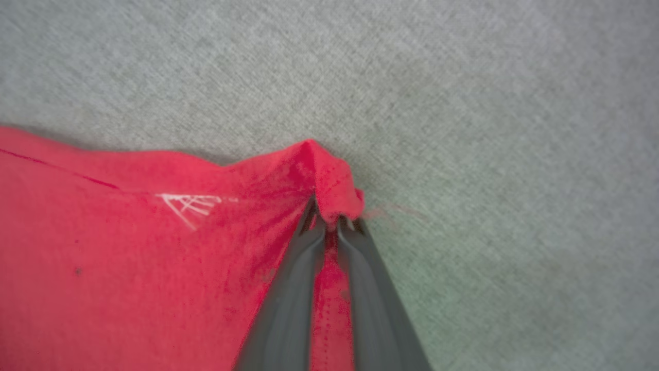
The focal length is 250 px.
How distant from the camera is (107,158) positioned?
84 mm

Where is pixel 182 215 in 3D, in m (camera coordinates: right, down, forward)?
(-0.051, 0.012, 0.088)

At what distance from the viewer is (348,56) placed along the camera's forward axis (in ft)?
0.284

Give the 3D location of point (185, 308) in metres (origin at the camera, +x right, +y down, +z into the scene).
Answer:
(-0.054, 0.048, 0.093)

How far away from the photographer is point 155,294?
0.303 ft

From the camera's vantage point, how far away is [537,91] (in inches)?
3.61

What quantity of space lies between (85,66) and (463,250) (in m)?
0.155

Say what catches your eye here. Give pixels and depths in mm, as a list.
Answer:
- garment [128, 242]: 89 mm

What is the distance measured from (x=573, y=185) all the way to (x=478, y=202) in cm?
4.1

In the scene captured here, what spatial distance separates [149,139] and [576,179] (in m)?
0.164

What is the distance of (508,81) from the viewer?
9.1 centimetres

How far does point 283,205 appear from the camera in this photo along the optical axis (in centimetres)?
8.9

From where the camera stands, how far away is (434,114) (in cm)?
9.0

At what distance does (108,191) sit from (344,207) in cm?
8.3

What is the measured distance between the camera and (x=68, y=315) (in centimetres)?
9.2
